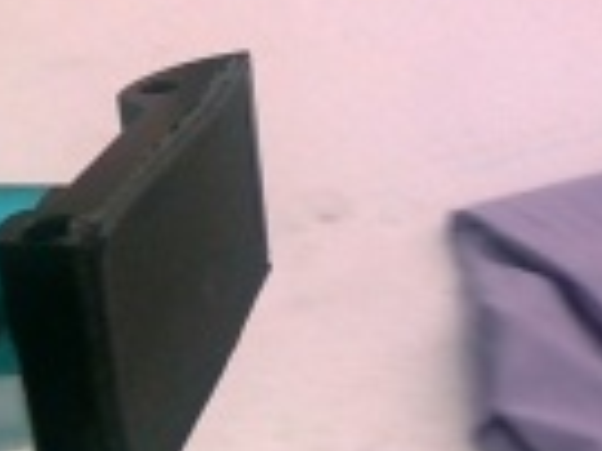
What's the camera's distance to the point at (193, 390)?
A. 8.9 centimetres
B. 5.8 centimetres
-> A
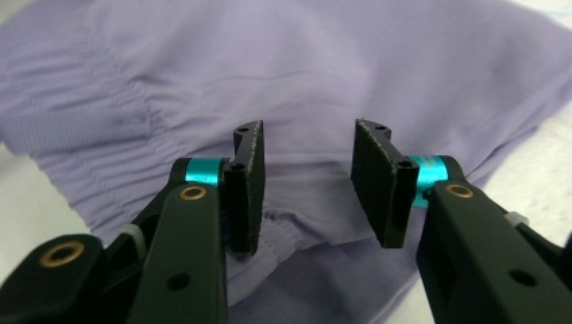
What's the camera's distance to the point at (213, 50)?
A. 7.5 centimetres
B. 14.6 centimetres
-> B
